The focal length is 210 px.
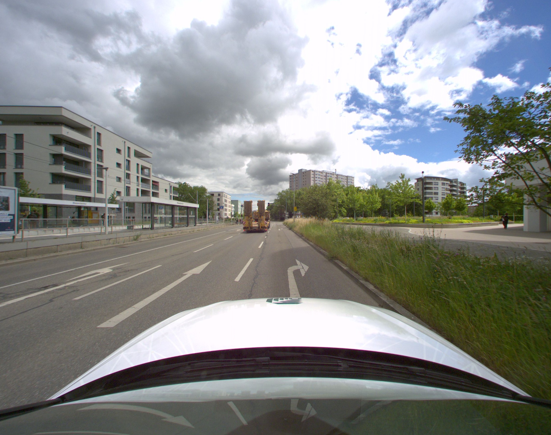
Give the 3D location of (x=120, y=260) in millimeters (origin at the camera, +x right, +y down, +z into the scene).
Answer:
(-6231, 1692, 8822)

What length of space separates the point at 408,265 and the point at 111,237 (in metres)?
15.7

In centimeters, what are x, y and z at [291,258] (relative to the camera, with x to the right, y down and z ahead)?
(60, 153, 798)

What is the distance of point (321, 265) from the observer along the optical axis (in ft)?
22.5

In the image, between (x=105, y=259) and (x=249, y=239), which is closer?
(x=105, y=259)

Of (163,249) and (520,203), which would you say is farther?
(163,249)

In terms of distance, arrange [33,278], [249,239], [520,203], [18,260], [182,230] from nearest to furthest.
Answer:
[520,203] → [33,278] → [18,260] → [249,239] → [182,230]

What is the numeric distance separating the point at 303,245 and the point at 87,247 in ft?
38.3

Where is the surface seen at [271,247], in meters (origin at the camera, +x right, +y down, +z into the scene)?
(-0.21, 1.55, 11.32)

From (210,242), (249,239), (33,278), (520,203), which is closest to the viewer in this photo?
(520,203)

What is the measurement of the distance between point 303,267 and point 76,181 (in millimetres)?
47360

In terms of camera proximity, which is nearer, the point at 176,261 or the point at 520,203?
the point at 520,203

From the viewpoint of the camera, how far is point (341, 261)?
664 centimetres

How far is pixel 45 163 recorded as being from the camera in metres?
33.1

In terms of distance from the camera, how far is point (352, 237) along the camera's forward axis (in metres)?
8.51

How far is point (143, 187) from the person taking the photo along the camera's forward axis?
53020mm

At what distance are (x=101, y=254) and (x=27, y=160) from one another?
3818 centimetres

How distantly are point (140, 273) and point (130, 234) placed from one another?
1091 centimetres

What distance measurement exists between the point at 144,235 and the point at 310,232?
12777mm

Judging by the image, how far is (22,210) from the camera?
903 cm

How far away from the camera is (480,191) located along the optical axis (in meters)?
4.04

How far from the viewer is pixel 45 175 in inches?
1304

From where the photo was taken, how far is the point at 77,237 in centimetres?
1124
